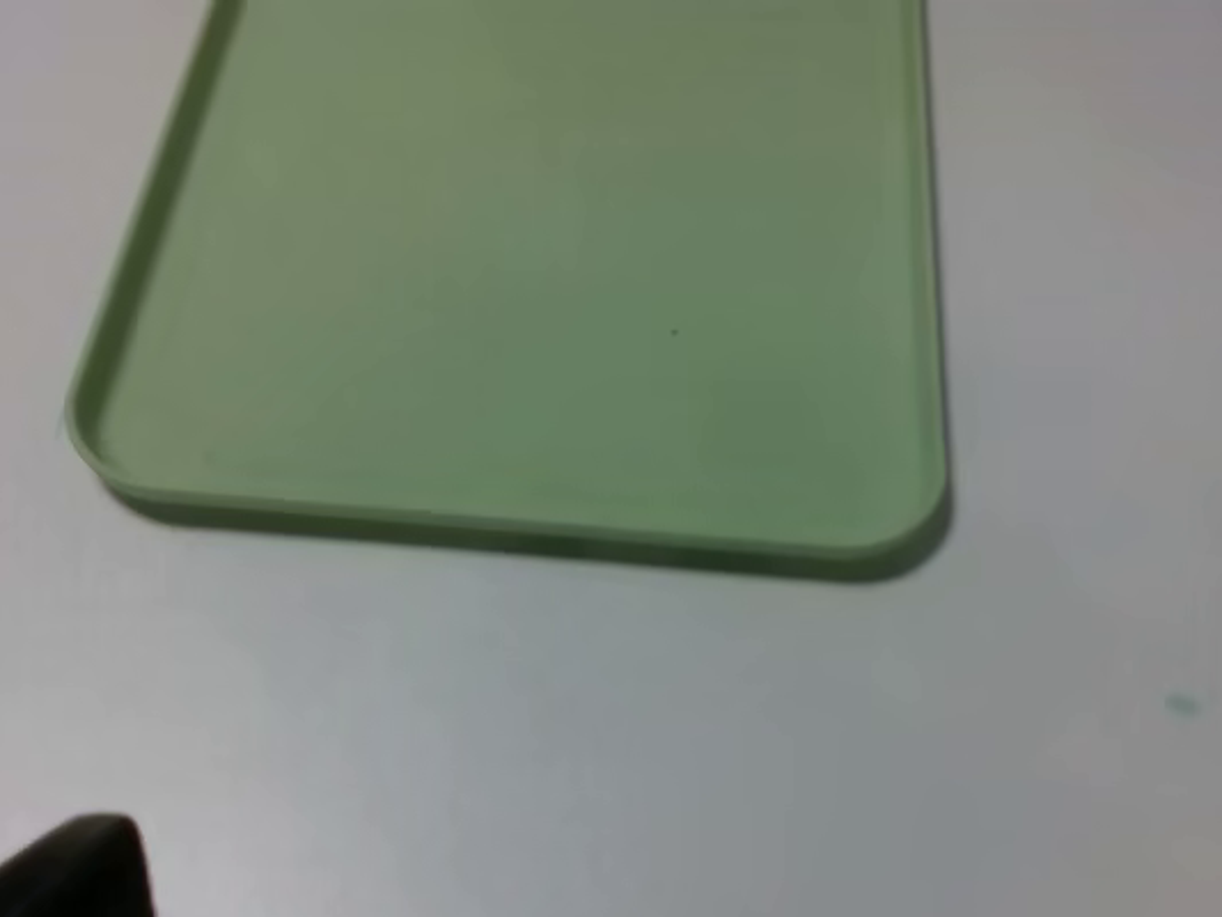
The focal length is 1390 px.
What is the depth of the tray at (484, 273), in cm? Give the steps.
Real size ~ 27.3 cm
Edge pixels: (111, 287), (936, 287)
Size in pixels = 936 - 111 = 825 px
Depth = focal length * real size / size in pixels = 1390 * 27.3 / 825 = 46.0 cm
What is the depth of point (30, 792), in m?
0.38
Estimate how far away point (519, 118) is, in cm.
51.6
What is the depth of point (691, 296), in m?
0.47
